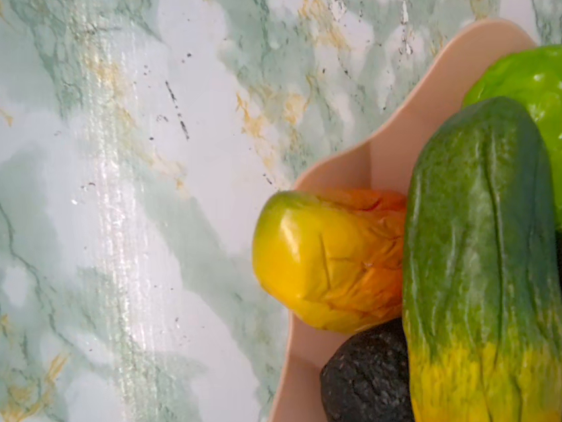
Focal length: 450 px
Depth-wise, which is further back, the mango at pixel (480, 306) or pixel (289, 257)? pixel (289, 257)
From the camera's point of view, which is nearer: pixel (452, 338) or pixel (132, 71)? pixel (452, 338)
What depth would a depth sensor at the camera report for pixel (307, 330)? In mm, please. approx. 185 mm
Compare the depth of pixel (440, 334) and pixel (364, 53); which is closer to the camera? pixel (440, 334)
Find the distance between pixel (461, 16) and the camera. In mm, please. approx. 236 mm
Distance between pixel (307, 330) and the mango at pixel (480, 306) please
In mm, please. approx. 90 mm
